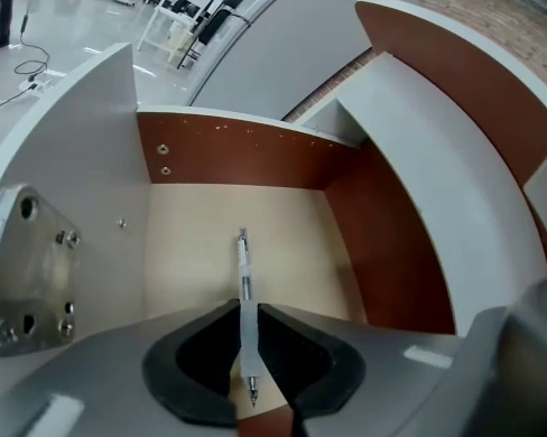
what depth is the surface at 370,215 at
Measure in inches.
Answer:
9
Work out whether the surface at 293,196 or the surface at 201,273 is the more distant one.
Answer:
surface at 293,196
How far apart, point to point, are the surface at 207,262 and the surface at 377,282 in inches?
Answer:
9
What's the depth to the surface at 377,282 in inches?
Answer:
8
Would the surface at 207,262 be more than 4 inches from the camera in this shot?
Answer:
yes
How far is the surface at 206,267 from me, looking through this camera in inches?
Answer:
6
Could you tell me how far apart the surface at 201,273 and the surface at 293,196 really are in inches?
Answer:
7
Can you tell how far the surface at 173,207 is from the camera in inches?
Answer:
7
